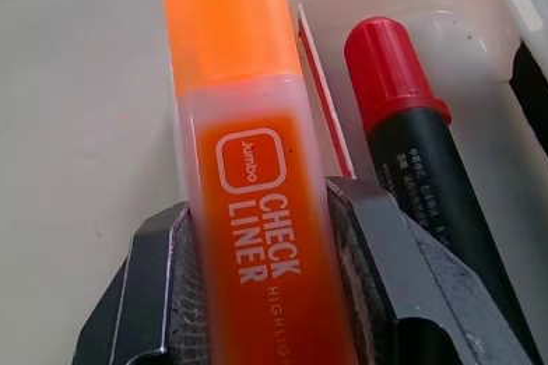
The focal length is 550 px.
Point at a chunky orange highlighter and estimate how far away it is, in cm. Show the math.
Position in the image: (284, 361)
Edges: (190, 200), (323, 181)
Size in the image = √((323 − 190)² + (200 − 181)²) = 134 px
Real size ≈ 2.3 cm
Distance from the camera = focal length × real size ÷ size in the image = 550 × 2.3 ÷ 134 = 9.4 cm
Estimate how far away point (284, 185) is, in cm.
9.3
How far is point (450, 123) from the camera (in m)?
0.141
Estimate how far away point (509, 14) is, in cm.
14.8
